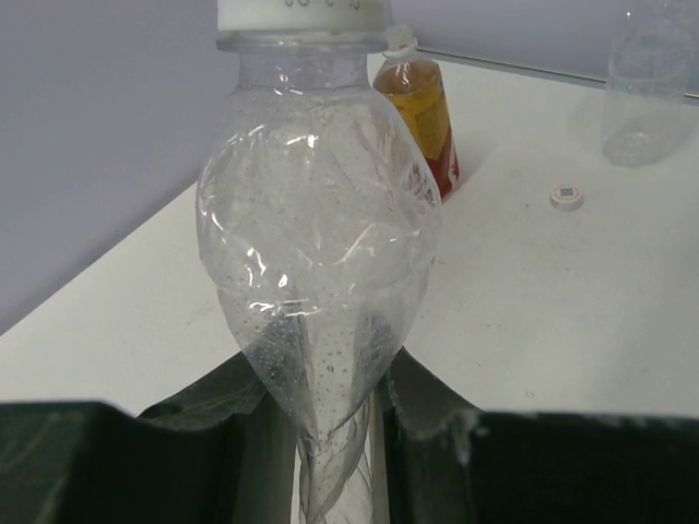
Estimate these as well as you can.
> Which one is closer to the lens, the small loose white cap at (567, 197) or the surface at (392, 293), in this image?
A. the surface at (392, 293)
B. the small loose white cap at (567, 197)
A.
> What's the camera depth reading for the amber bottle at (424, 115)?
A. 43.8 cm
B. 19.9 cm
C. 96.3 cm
A.
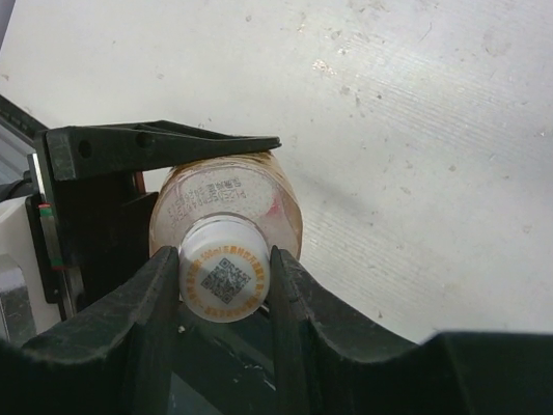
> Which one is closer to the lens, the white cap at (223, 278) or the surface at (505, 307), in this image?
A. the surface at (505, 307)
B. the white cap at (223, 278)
B.
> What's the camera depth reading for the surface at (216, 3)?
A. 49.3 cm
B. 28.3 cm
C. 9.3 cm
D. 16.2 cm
A.
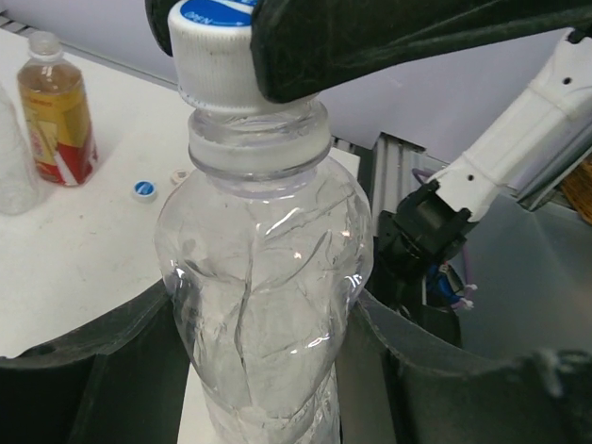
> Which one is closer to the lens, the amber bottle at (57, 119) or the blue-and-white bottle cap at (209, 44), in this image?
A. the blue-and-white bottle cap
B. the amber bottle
A.
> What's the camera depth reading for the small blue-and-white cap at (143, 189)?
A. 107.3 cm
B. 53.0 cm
B.
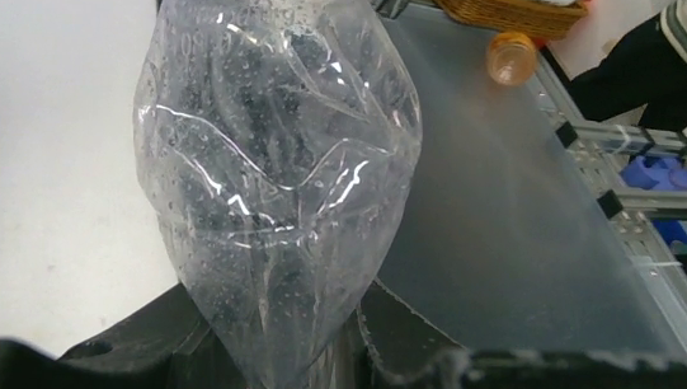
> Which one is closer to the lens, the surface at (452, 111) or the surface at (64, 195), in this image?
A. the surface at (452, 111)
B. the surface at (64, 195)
B.
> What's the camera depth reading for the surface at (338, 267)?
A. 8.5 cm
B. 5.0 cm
A.
